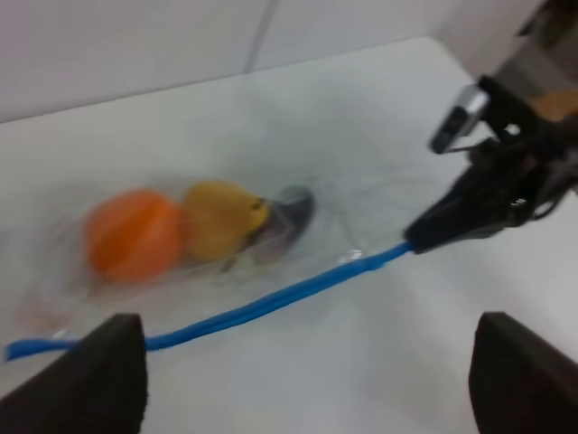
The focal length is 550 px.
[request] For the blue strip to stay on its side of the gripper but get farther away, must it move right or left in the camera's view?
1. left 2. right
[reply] 1.
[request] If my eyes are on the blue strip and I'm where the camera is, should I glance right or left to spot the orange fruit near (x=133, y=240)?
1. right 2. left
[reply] 1.
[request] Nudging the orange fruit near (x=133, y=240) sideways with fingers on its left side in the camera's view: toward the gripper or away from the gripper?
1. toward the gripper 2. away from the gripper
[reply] 1.
